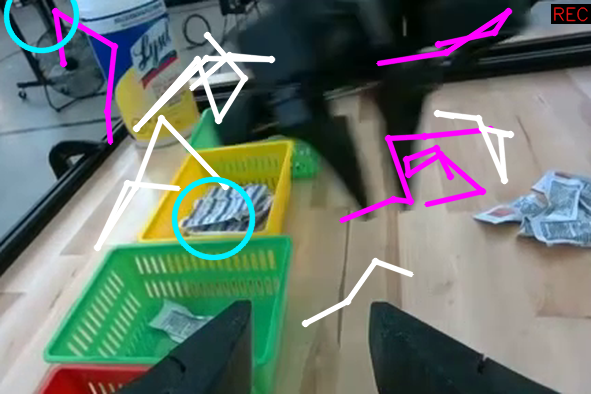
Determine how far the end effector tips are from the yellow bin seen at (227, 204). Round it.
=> 33 centimetres
